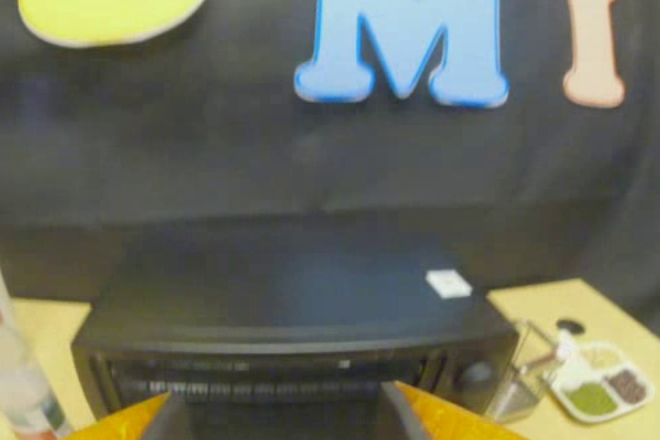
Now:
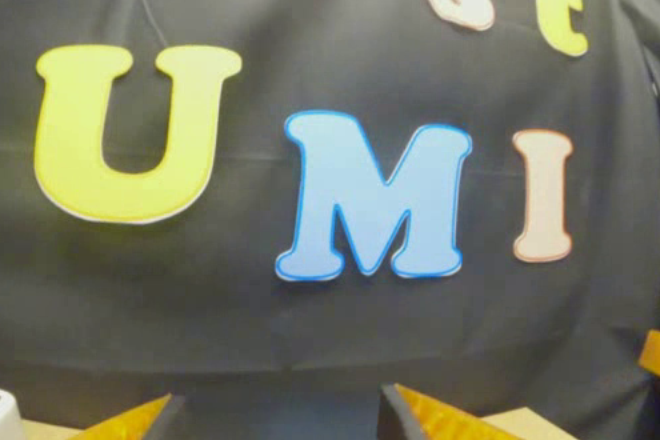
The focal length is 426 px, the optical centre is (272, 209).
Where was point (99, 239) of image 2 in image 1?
[91, 75]
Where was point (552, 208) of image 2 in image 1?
[601, 49]
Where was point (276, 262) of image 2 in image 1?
[295, 76]
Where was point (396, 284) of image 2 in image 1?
[436, 112]
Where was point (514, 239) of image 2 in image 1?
[563, 75]
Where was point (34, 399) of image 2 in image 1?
[24, 271]
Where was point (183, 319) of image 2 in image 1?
[190, 154]
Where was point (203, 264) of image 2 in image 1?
[210, 88]
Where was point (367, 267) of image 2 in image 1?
[401, 86]
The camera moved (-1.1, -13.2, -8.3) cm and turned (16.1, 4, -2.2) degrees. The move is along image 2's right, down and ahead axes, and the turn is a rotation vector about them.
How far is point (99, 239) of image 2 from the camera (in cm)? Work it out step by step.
Same point in image 1: (91, 75)
Lens distortion: too large to triangulate
Estimated depth ≈ 64.5 cm
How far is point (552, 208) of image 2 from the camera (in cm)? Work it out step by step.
Same point in image 1: (601, 49)
Lens distortion: too large to triangulate
Estimated depth ≈ 75.8 cm
